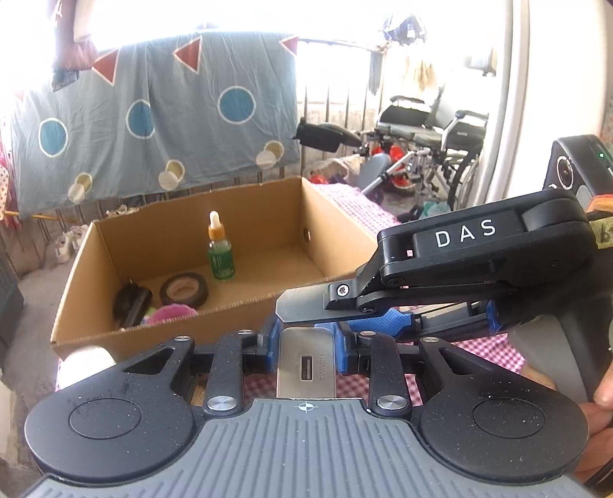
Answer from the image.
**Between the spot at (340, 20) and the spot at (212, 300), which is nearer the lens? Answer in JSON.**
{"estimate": "spot at (212, 300)"}

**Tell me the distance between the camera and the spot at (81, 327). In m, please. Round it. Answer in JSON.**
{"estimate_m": 0.2}

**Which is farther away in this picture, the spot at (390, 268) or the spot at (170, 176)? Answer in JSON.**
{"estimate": "spot at (170, 176)"}

